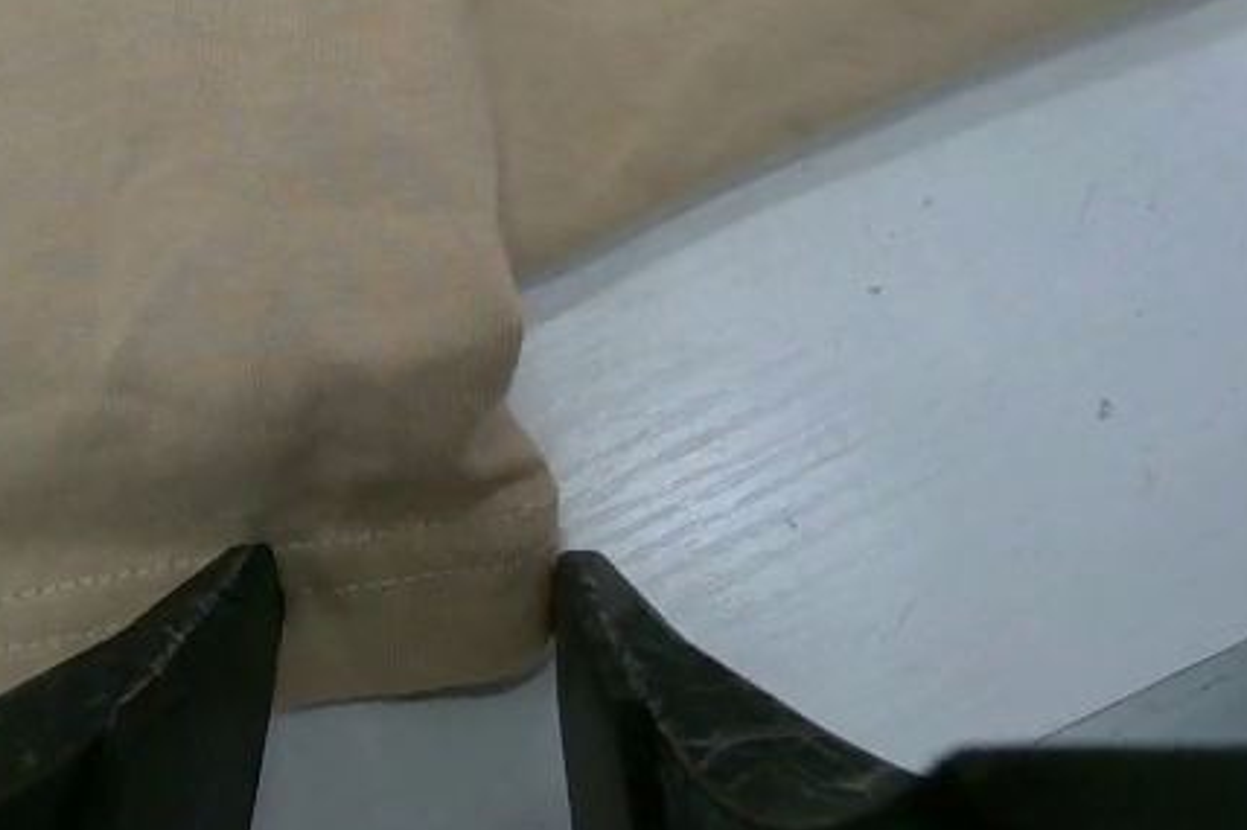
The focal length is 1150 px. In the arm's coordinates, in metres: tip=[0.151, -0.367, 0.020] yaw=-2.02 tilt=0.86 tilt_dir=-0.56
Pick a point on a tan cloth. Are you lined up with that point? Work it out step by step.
Tan cloth: pixel (103, 275)
Going straight down, the gripper lands at: (412, 573)
Error right in the picture ≈ -0.037 m
Error up in the picture ≈ 0.037 m
Picture right, in the arm's axes = (cos(yaw), sin(yaw)) = (cos(-2.02), sin(-2.02)) = (-0.434, -0.901)
Picture up, in the arm's axes = (-sin(yaw), cos(yaw)) = (0.901, -0.434)
Move = error right × picture right + error up × picture up = -0.037 × (-0.434, -0.901) + 0.037 × (0.901, -0.434) = (0.049, 0.017) m
New position = tip + move = (0.151, -0.367) + (0.049, 0.017) = (0.200, -0.350) m
Distance to move = √(0.049² + 0.017²) = 0.052 m
Lined up (within 0.02 m)? 0.052 ≥ 0.02, so no
